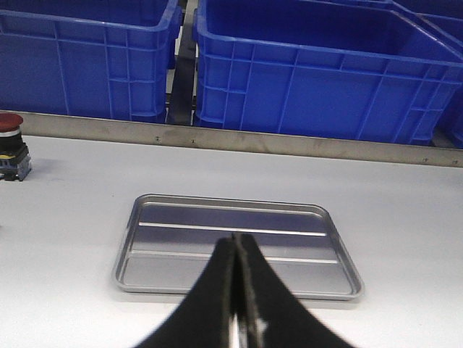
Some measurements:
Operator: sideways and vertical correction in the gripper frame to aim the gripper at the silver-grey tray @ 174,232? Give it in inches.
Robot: left: 2.6 inches, then down: 5.3 inches
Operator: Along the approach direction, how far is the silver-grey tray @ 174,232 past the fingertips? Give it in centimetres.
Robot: approx. 24.3 centimetres
